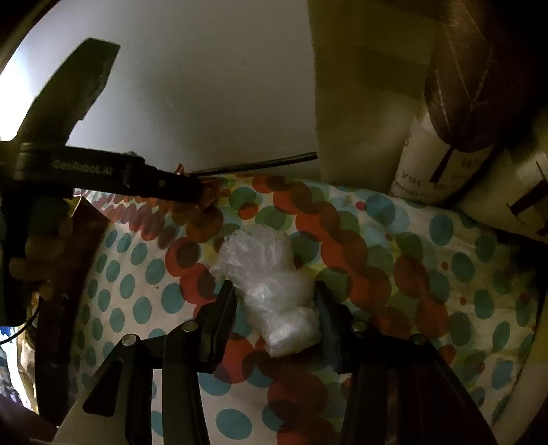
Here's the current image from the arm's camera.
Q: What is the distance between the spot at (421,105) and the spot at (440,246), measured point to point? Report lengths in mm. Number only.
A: 96
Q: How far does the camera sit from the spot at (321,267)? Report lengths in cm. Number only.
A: 12.9
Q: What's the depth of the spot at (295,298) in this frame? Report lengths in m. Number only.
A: 0.094
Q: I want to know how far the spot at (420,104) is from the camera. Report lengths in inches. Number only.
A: 2.8
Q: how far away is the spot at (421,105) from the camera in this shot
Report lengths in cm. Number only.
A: 6.9
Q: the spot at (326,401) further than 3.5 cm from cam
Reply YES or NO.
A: YES.
